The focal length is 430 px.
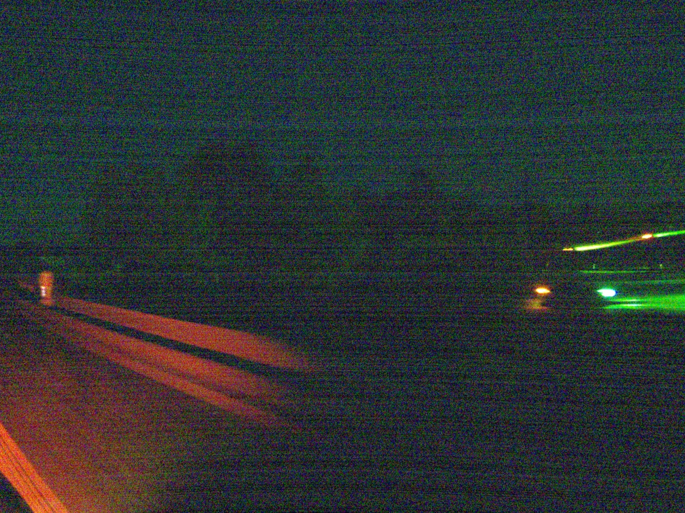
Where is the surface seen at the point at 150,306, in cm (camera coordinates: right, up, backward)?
(-805, -204, -1749)

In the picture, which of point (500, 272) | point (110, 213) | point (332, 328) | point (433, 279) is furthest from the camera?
point (332, 328)

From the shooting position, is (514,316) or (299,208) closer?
(514,316)

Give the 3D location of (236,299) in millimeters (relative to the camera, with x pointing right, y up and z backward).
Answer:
(-6367, -2502, -25165)

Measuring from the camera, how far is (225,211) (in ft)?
92.9

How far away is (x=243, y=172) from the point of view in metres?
28.4

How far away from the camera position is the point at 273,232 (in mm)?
31352

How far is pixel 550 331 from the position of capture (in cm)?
2103

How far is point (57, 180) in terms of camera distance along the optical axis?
6818 mm

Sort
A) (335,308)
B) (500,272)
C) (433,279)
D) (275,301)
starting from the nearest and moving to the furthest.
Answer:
(500,272)
(433,279)
(275,301)
(335,308)

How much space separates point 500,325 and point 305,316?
9.90 metres

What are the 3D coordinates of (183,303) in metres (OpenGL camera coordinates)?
(-7.02, -2.01, -18.49)

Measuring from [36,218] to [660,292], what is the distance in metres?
39.3

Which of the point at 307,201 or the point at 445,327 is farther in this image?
the point at 307,201

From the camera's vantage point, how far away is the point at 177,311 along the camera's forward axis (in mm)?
17730

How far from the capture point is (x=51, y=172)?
22.0ft

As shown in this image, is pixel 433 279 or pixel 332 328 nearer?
pixel 433 279

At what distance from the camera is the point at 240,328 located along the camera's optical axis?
73.0 ft

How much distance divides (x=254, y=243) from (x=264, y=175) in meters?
5.50

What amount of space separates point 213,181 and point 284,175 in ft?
15.7

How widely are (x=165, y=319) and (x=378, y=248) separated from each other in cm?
1085

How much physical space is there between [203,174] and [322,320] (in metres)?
12.1

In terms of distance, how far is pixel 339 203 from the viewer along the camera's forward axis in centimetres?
2855
